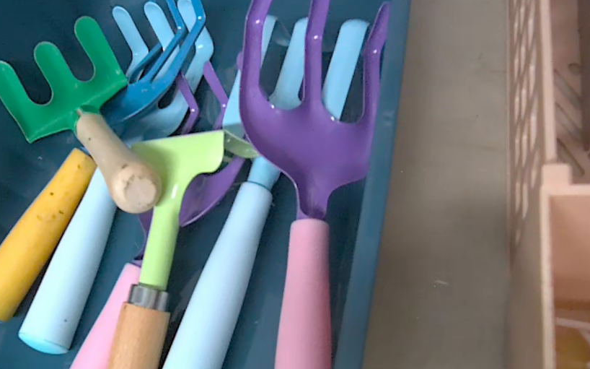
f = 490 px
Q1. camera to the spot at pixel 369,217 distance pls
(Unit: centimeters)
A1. 16.4

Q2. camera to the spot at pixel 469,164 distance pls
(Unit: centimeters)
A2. 25.2

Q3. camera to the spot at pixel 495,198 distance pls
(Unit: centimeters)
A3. 23.8

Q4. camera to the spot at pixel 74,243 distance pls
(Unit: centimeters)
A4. 26.5

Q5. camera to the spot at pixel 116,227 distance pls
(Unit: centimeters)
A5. 28.6

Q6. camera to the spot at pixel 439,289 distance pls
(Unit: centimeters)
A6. 22.2

